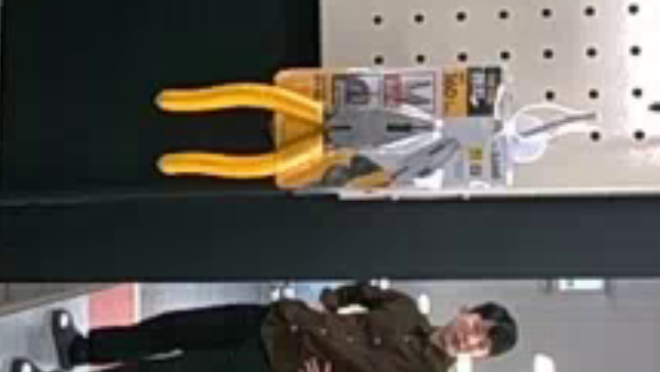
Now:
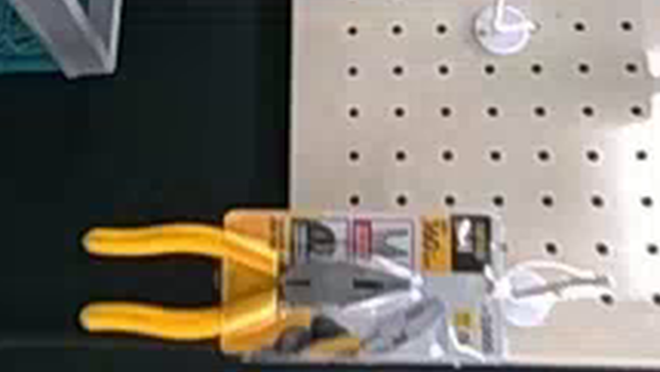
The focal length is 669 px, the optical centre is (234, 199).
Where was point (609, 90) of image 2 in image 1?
out of view
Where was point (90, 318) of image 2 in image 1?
[166, 164]
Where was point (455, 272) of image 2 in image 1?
[470, 115]
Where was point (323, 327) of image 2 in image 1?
[360, 164]
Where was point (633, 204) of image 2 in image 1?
[623, 53]
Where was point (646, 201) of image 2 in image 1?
[634, 50]
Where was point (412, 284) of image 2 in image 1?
[435, 126]
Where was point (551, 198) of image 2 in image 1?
[551, 51]
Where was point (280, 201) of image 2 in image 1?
[316, 63]
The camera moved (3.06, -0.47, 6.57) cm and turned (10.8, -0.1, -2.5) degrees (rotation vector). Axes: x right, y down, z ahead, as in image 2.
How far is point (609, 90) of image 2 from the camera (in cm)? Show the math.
In image 1: out of view, so can't triangulate
Depth ~ 41.2 cm
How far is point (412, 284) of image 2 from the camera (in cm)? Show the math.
In image 1: (435, 126)
Lens distortion: small
Corrected for the turn = (435, 126) rotated by (-10.8, 0.1, 2.5) degrees = (436, 261)
Shift in x = 436 - 412 = 24 px
Pixels from centre = 436 - 234 = 202 px
Depth = (focal length * move right - pixels from centre * move ahead) / shift = (669 * 3.06 - 202 * 6.57) / 24 = (2047.14 - 1327.14) / 24 = 720 / 24 = 30.0 cm
